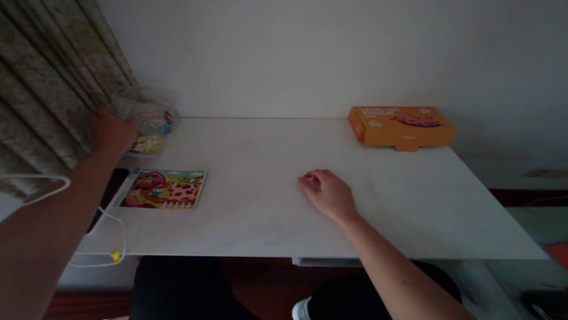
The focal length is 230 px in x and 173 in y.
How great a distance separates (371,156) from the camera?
608mm

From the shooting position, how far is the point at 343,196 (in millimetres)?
472

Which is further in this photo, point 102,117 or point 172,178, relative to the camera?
point 172,178

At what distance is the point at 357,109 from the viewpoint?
65.1 centimetres

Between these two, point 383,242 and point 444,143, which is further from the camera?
point 444,143

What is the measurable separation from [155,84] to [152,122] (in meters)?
0.145

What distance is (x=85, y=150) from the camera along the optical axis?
1.545 feet

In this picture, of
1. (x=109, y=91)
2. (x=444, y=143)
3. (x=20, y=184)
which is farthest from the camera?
(x=444, y=143)

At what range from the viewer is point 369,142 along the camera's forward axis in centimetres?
60.5

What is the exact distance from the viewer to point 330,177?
503mm

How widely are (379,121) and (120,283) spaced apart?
0.782m

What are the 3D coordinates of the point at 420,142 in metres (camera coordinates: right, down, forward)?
(0.345, -0.065, 0.619)

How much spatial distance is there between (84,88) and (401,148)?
0.778m

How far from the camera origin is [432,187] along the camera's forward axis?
0.554m

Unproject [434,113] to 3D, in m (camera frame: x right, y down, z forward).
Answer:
(0.403, -0.170, 0.638)

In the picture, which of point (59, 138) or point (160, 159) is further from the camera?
point (160, 159)

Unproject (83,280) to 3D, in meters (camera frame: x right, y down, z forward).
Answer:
(-0.405, 0.317, 0.486)

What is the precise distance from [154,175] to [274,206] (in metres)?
0.288

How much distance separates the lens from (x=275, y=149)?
604 millimetres

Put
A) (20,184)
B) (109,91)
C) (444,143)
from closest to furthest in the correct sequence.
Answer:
(20,184) < (109,91) < (444,143)

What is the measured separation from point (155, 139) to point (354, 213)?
48.0 cm

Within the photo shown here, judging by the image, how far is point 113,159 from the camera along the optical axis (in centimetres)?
38.5

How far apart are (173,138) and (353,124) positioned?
20.20 inches
